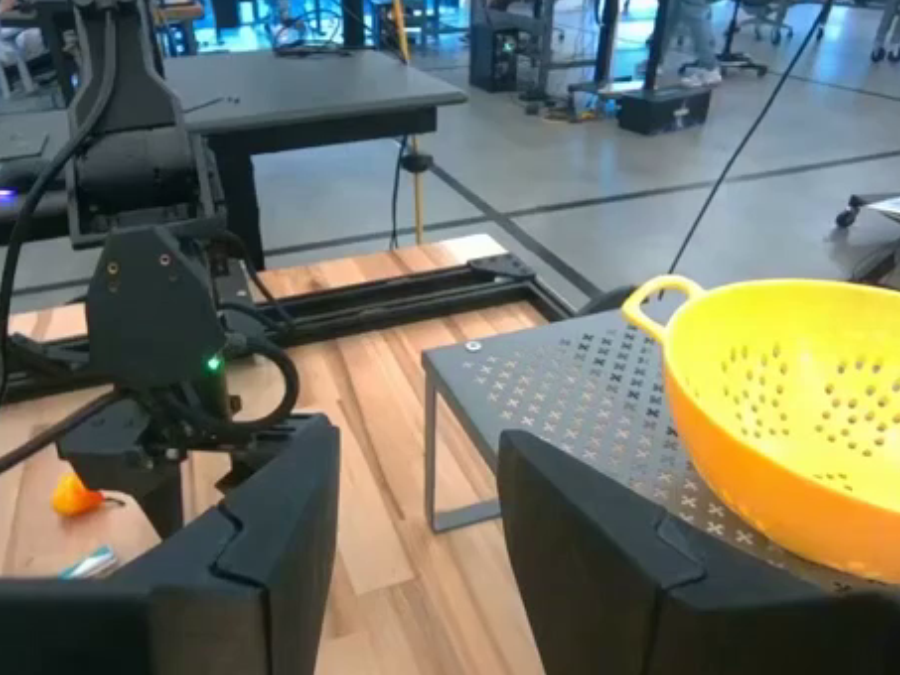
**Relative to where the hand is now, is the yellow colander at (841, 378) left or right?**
right

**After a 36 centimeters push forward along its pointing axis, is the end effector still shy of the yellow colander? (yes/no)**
No

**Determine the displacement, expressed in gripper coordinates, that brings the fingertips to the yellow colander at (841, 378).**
21.1 centimeters right, 6.6 centimeters down and 18.1 centimeters forward

